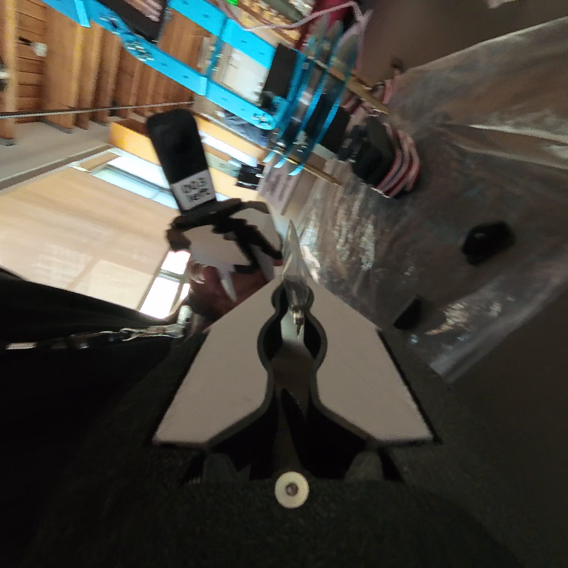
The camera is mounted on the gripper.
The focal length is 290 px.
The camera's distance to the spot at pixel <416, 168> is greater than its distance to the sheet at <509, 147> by 4.6 cm.
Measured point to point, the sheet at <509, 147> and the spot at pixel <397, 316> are 8.8 cm apart.
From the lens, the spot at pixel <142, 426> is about 6.5 cm away.
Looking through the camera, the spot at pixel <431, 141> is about 18.1 cm away.
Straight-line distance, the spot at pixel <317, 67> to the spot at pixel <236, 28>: 9.1 cm.
